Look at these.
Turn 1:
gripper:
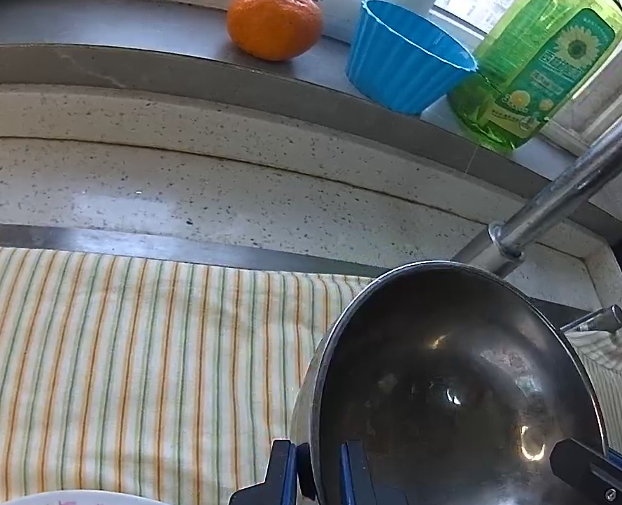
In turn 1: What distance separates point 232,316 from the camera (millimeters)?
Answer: 241 mm.
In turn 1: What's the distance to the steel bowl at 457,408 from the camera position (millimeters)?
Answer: 170 mm.
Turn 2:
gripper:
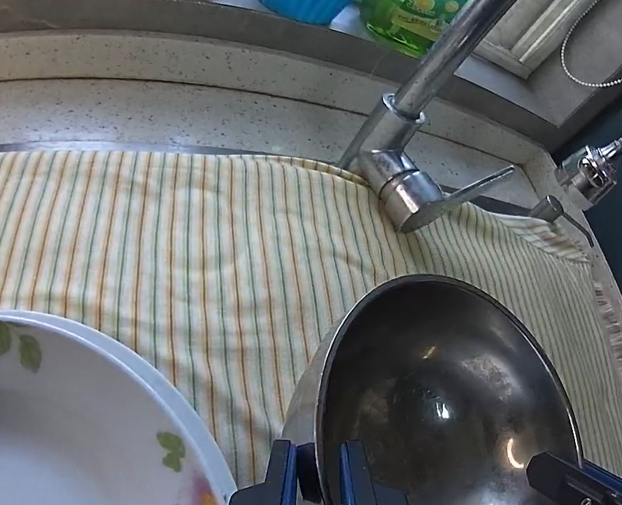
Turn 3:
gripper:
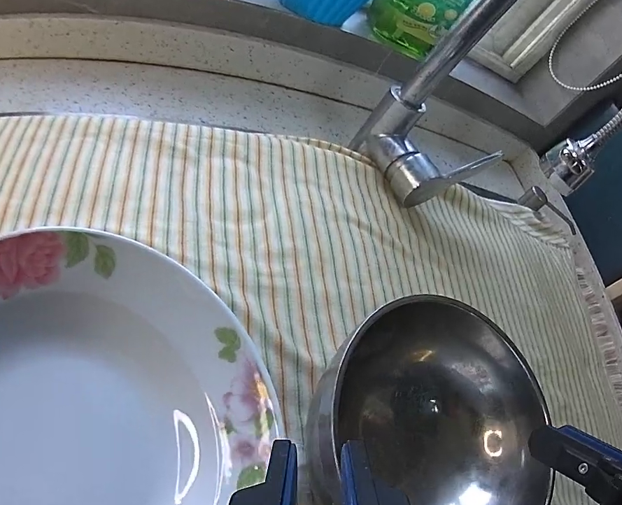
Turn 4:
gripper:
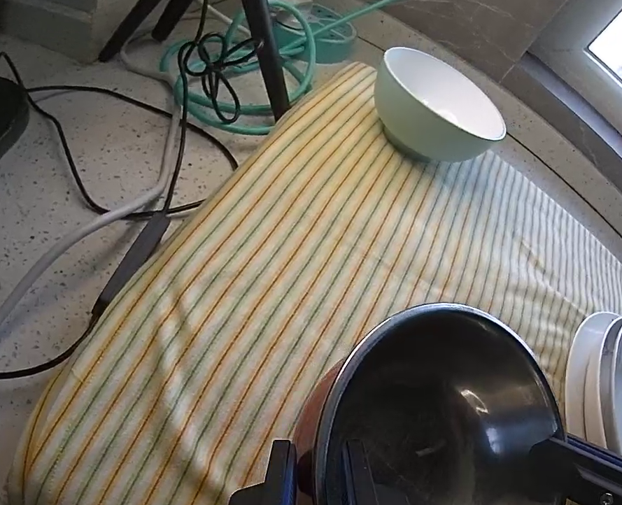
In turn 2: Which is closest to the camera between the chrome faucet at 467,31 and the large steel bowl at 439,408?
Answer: The large steel bowl.
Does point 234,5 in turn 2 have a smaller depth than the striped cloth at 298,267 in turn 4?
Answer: No.
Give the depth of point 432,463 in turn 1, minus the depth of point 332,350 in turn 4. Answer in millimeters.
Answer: -61 mm.
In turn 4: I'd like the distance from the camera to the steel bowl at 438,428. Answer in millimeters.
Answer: 157 mm.
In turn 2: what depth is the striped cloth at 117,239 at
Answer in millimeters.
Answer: 229 mm.
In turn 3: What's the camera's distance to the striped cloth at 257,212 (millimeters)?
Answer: 293 mm.
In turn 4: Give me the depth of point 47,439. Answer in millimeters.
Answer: 147 mm.
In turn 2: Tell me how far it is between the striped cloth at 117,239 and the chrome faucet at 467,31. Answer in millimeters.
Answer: 246 mm.
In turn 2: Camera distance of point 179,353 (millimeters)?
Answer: 203 mm.
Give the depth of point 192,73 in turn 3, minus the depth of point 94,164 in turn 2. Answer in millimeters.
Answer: 164 mm.
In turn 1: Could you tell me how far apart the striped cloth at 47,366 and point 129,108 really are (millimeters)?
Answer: 212 mm.
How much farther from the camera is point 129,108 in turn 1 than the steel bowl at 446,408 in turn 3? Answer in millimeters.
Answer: 96 mm.
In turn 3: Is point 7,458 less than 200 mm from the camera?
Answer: Yes.
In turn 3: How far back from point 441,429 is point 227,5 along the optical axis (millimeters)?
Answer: 175 mm.
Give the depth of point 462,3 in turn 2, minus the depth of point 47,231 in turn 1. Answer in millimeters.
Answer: 121 mm.
